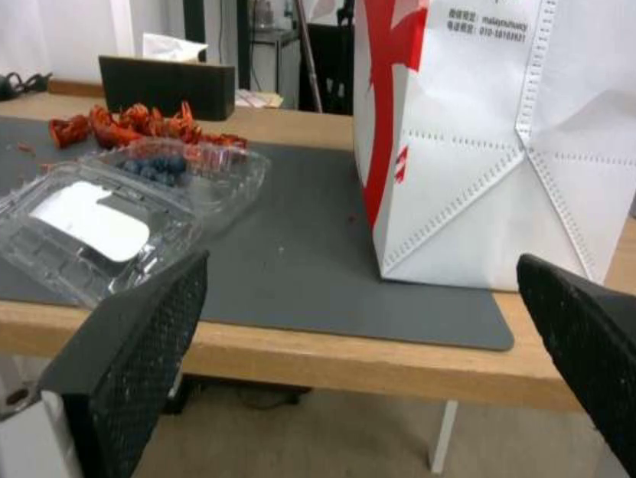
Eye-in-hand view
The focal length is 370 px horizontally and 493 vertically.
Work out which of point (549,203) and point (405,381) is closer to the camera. point (405,381)
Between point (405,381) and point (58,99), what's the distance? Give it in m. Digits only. 0.859
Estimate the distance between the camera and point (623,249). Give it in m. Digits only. 0.407
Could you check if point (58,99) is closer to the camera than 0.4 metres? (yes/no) no
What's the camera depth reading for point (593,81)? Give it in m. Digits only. 0.265
